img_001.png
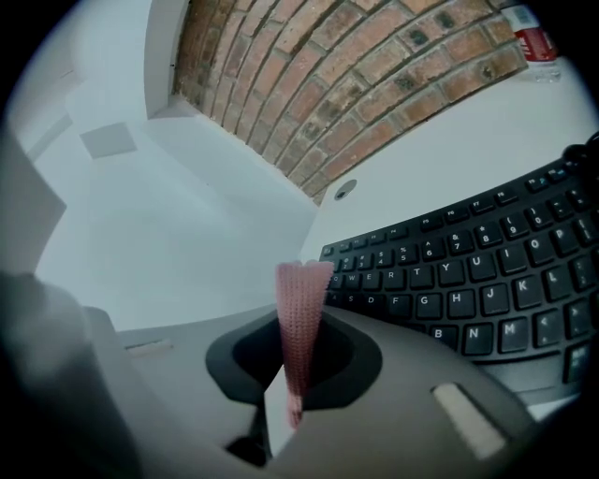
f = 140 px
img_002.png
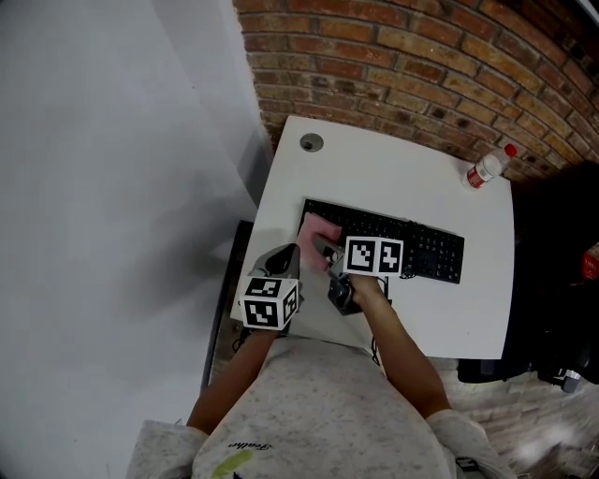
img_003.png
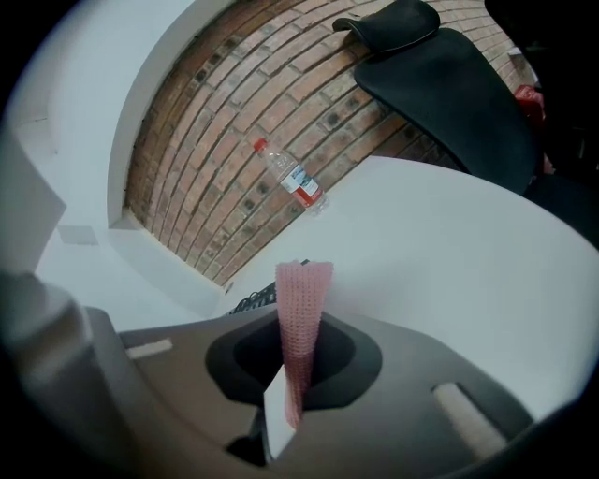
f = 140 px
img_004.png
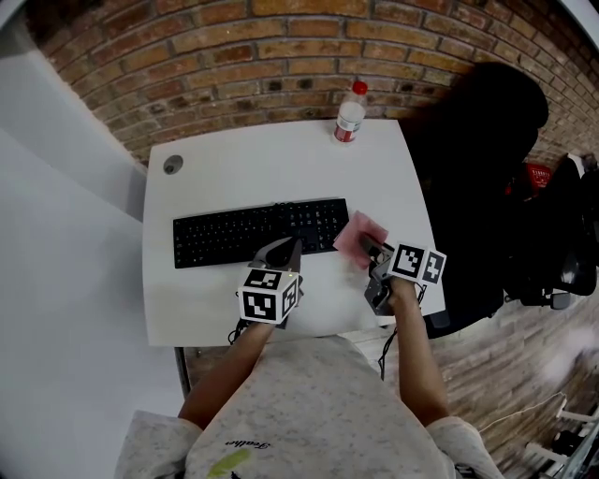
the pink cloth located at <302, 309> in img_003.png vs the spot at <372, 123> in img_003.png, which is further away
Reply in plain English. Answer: Comparing how far the pink cloth located at <302, 309> in img_003.png and the spot at <372, 123> in img_003.png are from the camera, the farther is the spot at <372, 123> in img_003.png.
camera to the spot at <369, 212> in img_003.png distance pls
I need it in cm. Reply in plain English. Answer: The spot at <369, 212> in img_003.png lies at roughly 22 centimetres from the camera.
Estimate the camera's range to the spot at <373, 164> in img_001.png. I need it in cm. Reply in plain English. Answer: Seen from the camera, the spot at <373, 164> in img_001.png lies at a depth of 28 centimetres.
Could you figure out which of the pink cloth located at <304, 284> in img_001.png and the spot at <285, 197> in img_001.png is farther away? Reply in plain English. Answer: Of the pink cloth located at <304, 284> in img_001.png and the spot at <285, 197> in img_001.png, the more remote from the camera is the spot at <285, 197> in img_001.png.
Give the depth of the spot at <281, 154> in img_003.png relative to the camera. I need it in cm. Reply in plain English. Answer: The distance between the lens and the spot at <281, 154> in img_003.png is 29 centimetres.
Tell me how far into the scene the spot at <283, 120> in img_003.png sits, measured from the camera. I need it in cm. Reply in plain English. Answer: The estimated depth of the spot at <283, 120> in img_003.png from the camera is 33 centimetres.
